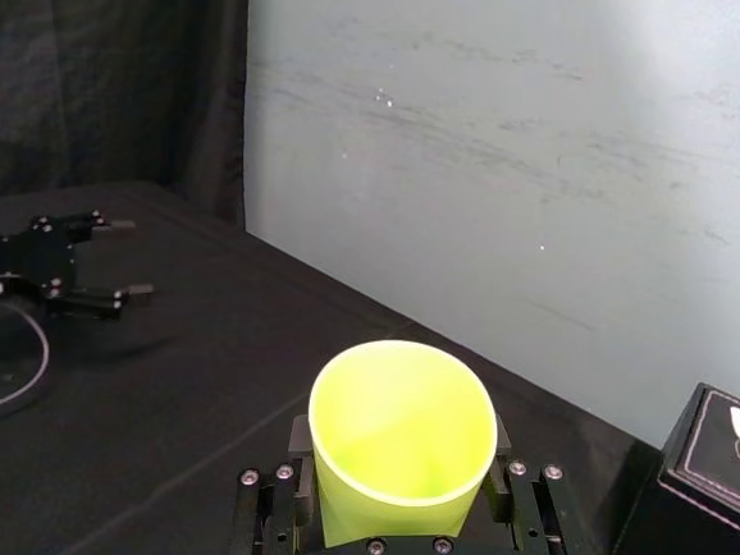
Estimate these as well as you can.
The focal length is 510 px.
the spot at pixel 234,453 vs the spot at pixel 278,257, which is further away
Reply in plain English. Of the pair the spot at pixel 234,453 and the spot at pixel 278,257, the one farther out is the spot at pixel 278,257.
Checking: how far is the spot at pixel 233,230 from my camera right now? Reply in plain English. Seen from the camera, the spot at pixel 233,230 lies at a depth of 73.3cm.
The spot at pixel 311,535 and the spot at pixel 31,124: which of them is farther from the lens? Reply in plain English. Of the spot at pixel 311,535 and the spot at pixel 31,124, the one sitting further away is the spot at pixel 31,124.
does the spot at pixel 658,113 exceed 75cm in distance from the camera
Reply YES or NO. NO
